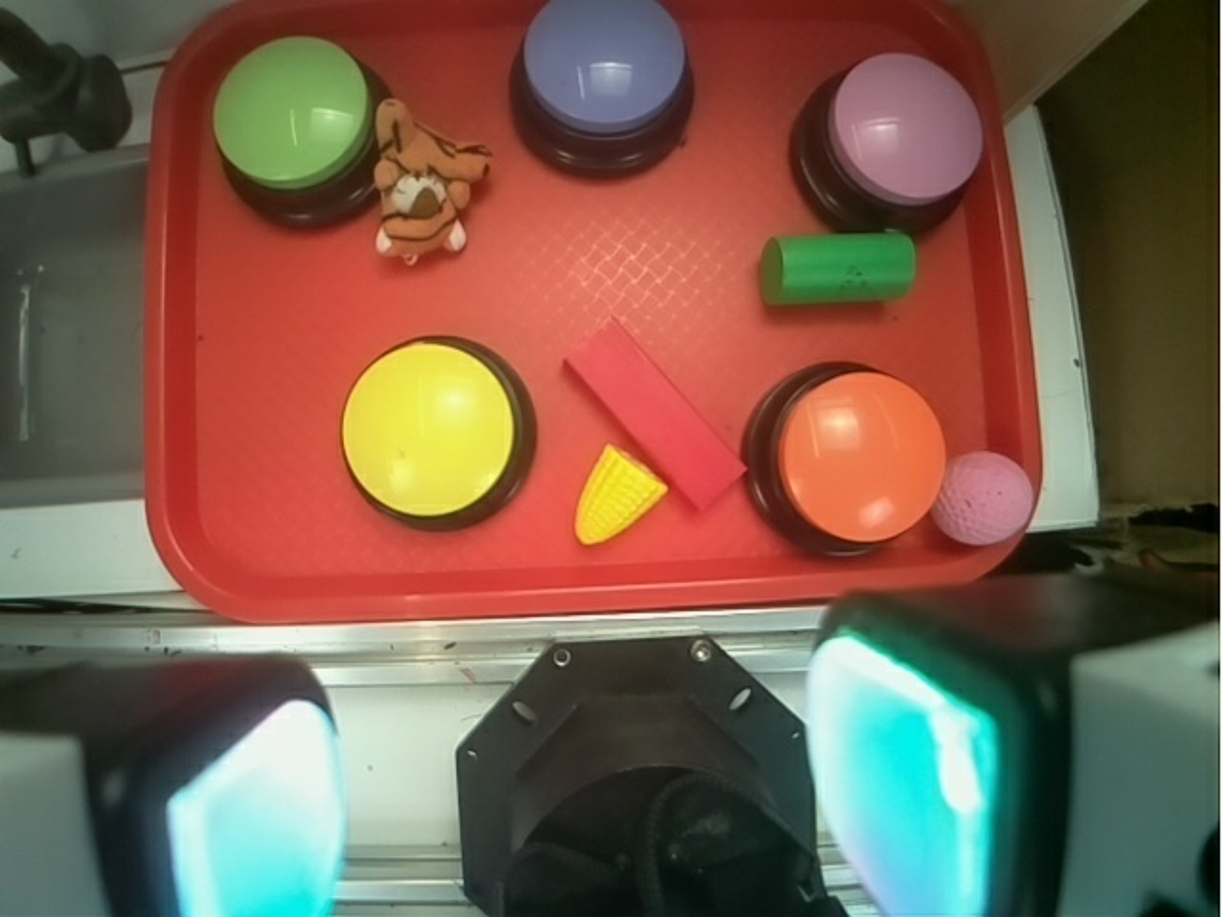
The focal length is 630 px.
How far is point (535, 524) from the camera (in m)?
0.287
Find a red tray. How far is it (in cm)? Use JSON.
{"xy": [268, 518], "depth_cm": 28.4}
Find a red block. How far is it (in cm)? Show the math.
Position in the image: (653, 409)
Opposite edges: (588, 341), (724, 491)
Apparent size = √((724 - 588)² + (491 - 341)²) = 202 px
True size ≈ 9.0 cm
Distance from the camera = focal length × true size / apparent size = 630 × 9.0 / 202 = 28.1 cm
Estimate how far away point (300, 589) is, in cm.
27.7
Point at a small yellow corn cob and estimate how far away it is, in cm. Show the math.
Position in the image: (619, 495)
Opposite edges: (575, 531), (641, 465)
Apparent size = √((641 - 575)² + (531 - 465)²) = 93 px
True size ≈ 4.1 cm
Distance from the camera = focal length × true size / apparent size = 630 × 4.1 / 93 = 27.8 cm
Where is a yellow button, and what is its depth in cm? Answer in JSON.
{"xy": [434, 428], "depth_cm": 25.5}
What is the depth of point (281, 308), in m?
0.289
